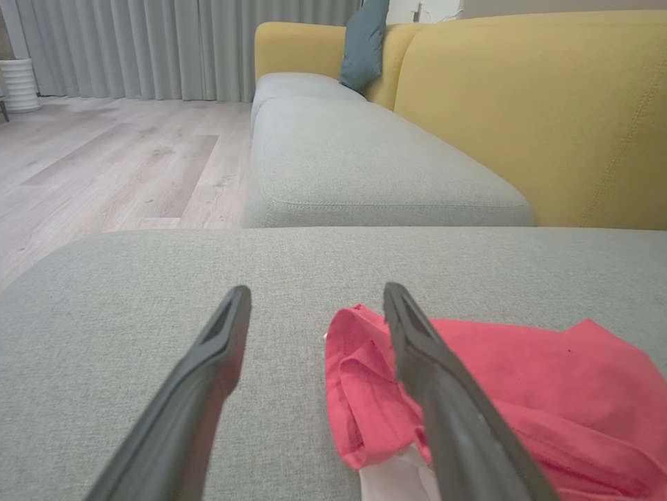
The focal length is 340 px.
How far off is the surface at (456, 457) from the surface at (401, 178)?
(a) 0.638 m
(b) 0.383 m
a
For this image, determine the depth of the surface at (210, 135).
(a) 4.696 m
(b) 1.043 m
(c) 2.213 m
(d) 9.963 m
c
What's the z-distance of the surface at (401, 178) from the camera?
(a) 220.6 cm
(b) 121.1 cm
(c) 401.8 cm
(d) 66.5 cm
d
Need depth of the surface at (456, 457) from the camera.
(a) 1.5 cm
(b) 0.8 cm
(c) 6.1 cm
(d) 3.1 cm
c
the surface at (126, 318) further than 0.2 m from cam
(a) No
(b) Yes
b
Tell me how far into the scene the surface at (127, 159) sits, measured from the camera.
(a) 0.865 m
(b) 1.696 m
b
